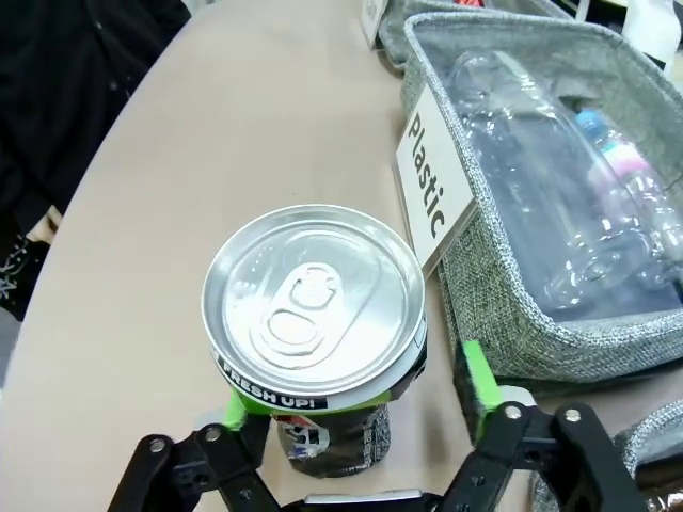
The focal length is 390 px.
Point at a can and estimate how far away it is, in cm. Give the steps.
Pixel: (314, 292)
Endpoints: (206, 328), (423, 316)
Size in pixels = sqrt((423 - 206)**2 + (328 - 316)**2) = 217 px
Actual size ~ 5.1 cm
Depth = focal length * actual size / size in pixels = 390 * 5.1 / 217 = 9.2 cm
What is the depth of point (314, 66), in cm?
40.6
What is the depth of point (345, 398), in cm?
8.0
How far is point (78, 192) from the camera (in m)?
0.305
